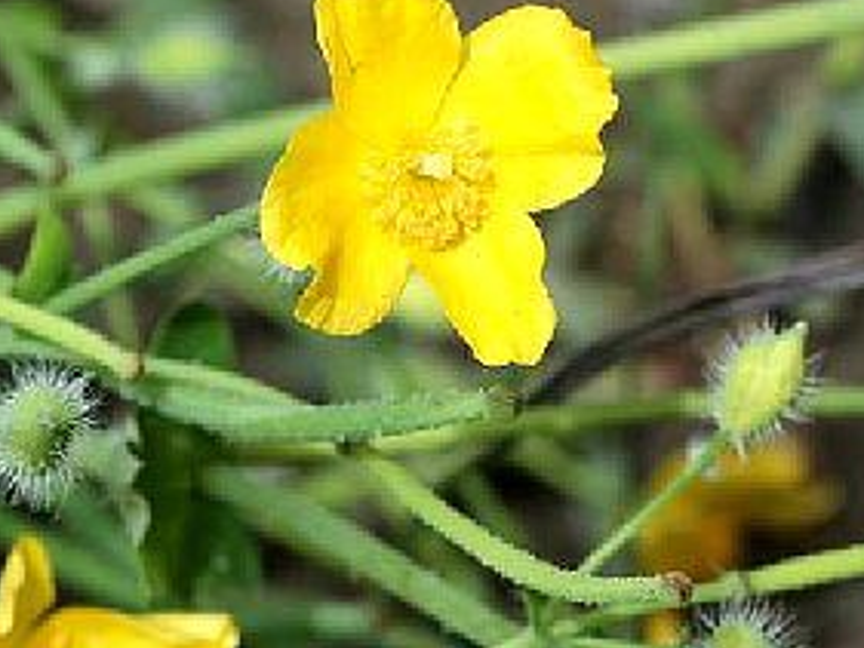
(1) I need the width of the yellow flower at (438, 161).
1. 0.110 metres
2. 0.066 metres
3. 0.024 metres
4. 0.040 metres
Solution: 3.
(2) Let me know the depth of the yellow flower at (438, 161).
1. 0.302 metres
2. 0.525 metres
Solution: 1.
